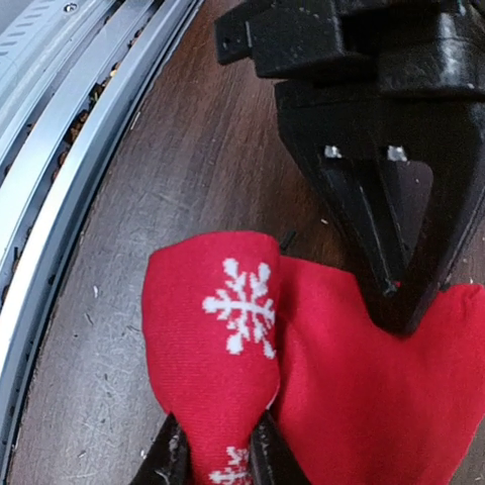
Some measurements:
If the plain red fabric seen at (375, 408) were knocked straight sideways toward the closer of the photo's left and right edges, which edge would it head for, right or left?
Right
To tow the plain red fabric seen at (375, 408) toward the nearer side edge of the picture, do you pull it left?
No
